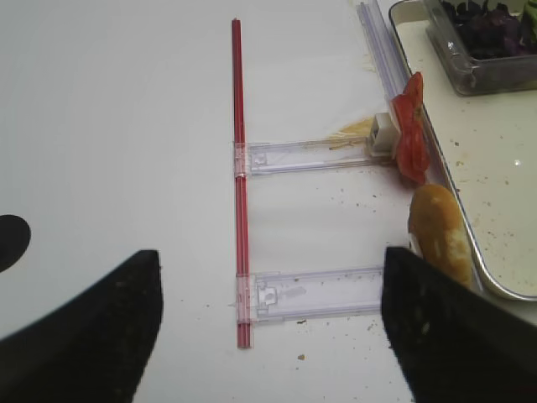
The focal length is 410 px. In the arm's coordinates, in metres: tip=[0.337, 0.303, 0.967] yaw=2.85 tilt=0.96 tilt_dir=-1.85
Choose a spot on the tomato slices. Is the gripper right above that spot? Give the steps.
Tomato slices: pixel (412, 126)
Spot straight below the gripper: (274, 385)
Error right in the picture ≈ 0.120 m
Error up in the picture ≈ 0.188 m
Picture right, in the arm's axes = (cos(yaw), sin(yaw)) = (cos(2.85), sin(2.85)) = (-0.958, 0.287)
Picture up, in the arm's axes = (-sin(yaw), cos(yaw)) = (-0.287, -0.958)
Move = error right × picture right + error up × picture up = 0.120 × (-0.958, 0.287) + 0.188 × (-0.287, -0.958) = (-0.169, -0.146) m
New position = tip + move = (0.337, 0.303) + (-0.169, -0.146) = (0.168, 0.157) m
Distance to move = √((-0.169)² + (-0.146)²) = 0.223 m
Lined up (within 0.02 m)? 0.223 ≥ 0.02, so no
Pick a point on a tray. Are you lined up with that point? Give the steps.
Tray: pixel (503, 290)
Spot straight below the gripper: (274, 385)
Error right in the picture ≈ 0.167 m
Error up in the picture ≈ 0.057 m
Picture right, in the arm's axes = (cos(yaw), sin(yaw)) = (cos(2.85), sin(2.85)) = (-0.958, 0.287)
Picture up, in the arm's axes = (-sin(yaw), cos(yaw)) = (-0.287, -0.958)
Move = error right × picture right + error up × picture up = 0.167 × (-0.958, 0.287) + 0.057 × (-0.287, -0.958) = (-0.176, -0.007) m
New position = tip + move = (0.337, 0.303) + (-0.176, -0.007) = (0.161, 0.296) m
Distance to move = √((-0.176)² + (-0.007)²) = 0.176 m
Lined up (within 0.02 m)? 0.176 ≥ 0.02, so no
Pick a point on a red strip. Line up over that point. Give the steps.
Red strip: pixel (237, 169)
Spot straight below the gripper: (274, 385)
Error right in the picture ≈ -0.033 m
Error up in the picture ≈ 0.191 m
Picture right, in the arm's axes = (cos(yaw), sin(yaw)) = (cos(2.85), sin(2.85)) = (-0.958, 0.287)
Picture up, in the arm's axes = (-sin(yaw), cos(yaw)) = (-0.287, -0.958)
Move = error right × picture right + error up × picture up = -0.033 × (-0.958, 0.287) + 0.191 × (-0.287, -0.958) = (-0.023, -0.192) m
New position = tip + move = (0.337, 0.303) + (-0.023, -0.192) = (0.314, 0.111) m
Distance to move = √((-0.023)² + (-0.192)²) = 0.193 m
Lined up before the move (within 0.02 m)? 0.193 ≥ 0.02, so no
